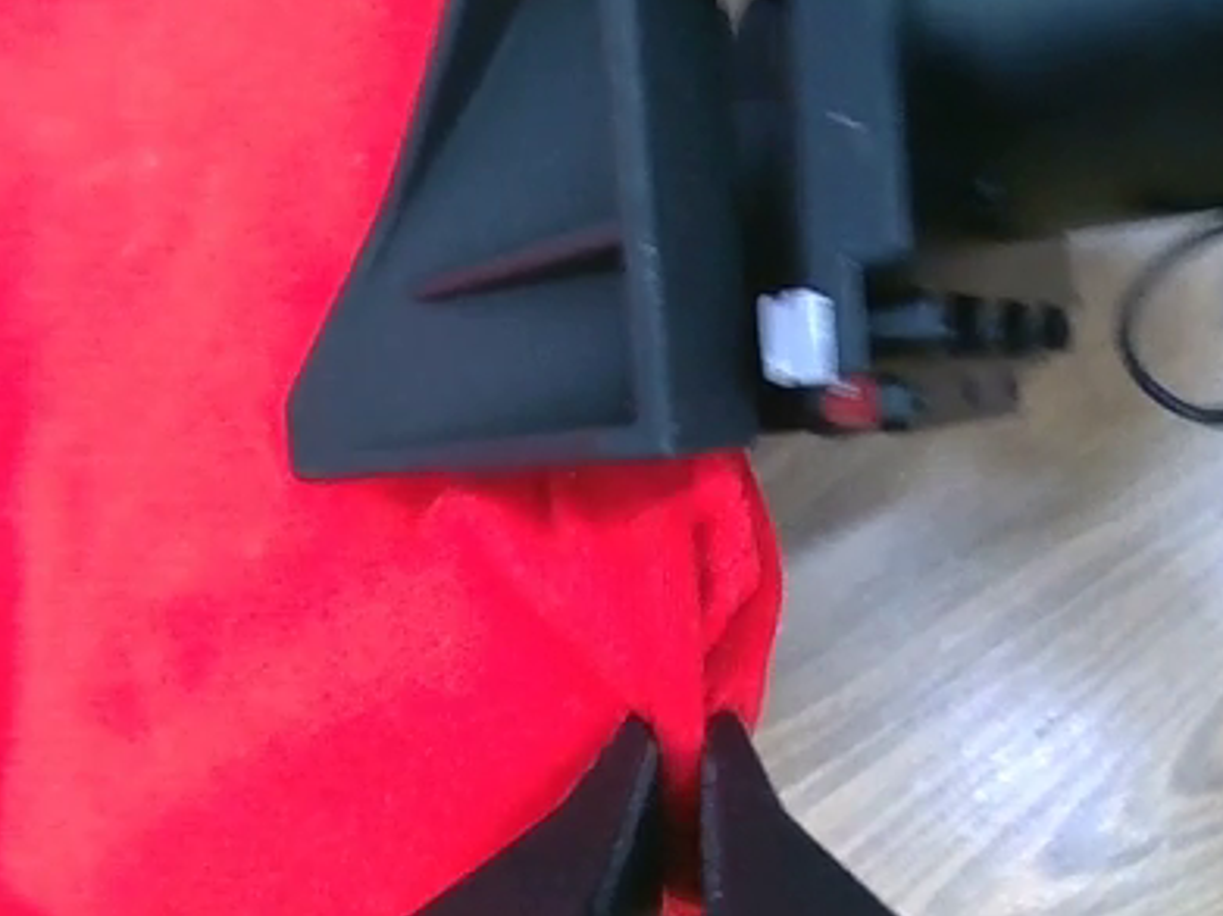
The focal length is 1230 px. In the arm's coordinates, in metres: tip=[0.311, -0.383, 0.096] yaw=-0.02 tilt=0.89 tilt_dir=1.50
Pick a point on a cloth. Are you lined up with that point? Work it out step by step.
Cloth: at (82, 679)
Going straight down, the gripper lands at: (673, 698)
Error right in the picture ≈ -0.098 m
Error up in the picture ≈ 0.004 m
Picture right, in the arm's axes = (cos(yaw), sin(yaw)) = (cos(-0.02), sin(-0.02)) = (1.000, -0.020)
Picture up, in the arm's axes = (-sin(yaw), cos(yaw)) = (0.020, 1.000)
Move = error right × picture right + error up × picture up = -0.098 × (1.000, -0.020) + 0.004 × (0.020, 1.000) = (-0.098, 0.006) m
New position = tip + move = (0.311, -0.383) + (-0.098, 0.006) = (0.213, -0.377) m
Length of the move = √((-0.098)² + 0.006²) = 0.098 m
Lined up (within 0.02 m)? 0.098 ≥ 0.02, so no
